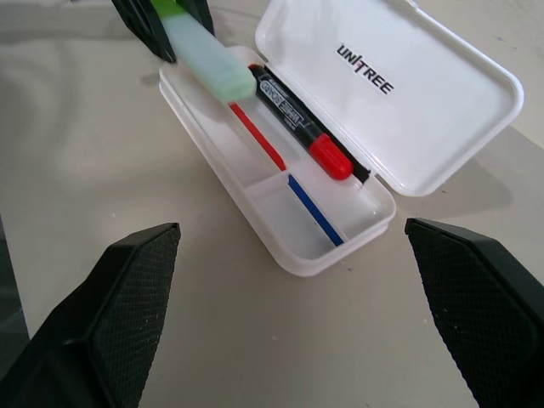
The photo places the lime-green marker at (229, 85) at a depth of 21.4 centimeters.
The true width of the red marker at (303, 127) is 1.7 centimeters.
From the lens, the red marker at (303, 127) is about 24.7 centimeters away.
